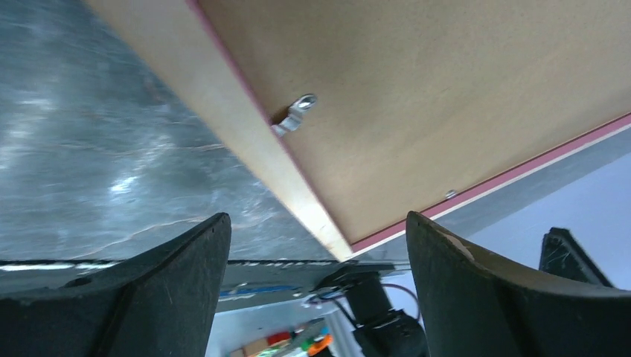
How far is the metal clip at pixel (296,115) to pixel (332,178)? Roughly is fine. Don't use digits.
Seven centimetres.

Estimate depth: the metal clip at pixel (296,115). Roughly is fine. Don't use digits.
Thirteen centimetres.

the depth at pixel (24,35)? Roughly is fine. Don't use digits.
Seven centimetres.

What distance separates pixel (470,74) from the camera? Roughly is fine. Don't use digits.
Fifteen centimetres.

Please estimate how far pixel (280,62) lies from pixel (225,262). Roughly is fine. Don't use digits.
Eight centimetres.

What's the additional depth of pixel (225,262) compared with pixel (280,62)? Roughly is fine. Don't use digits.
Three centimetres.

